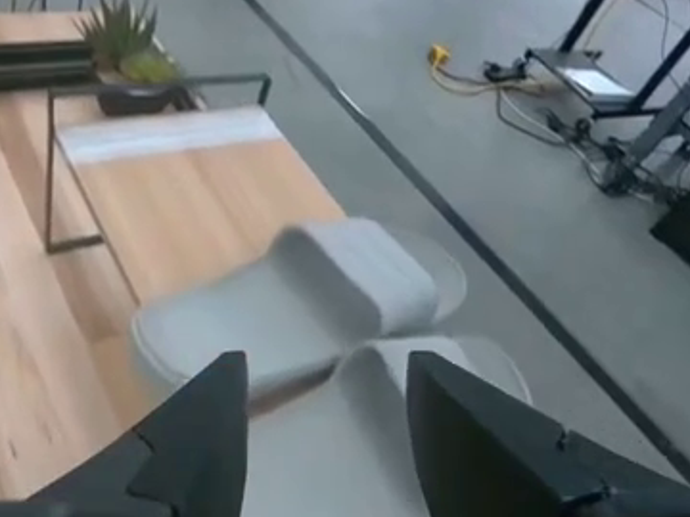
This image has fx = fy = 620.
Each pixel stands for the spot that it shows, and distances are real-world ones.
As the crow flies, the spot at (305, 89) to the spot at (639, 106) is 168 centimeters.
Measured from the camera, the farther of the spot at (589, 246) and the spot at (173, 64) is the spot at (589, 246).
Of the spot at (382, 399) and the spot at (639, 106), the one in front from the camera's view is the spot at (382, 399).
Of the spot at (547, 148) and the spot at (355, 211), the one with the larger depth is the spot at (547, 148).
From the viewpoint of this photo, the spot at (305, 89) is 262 centimeters away.
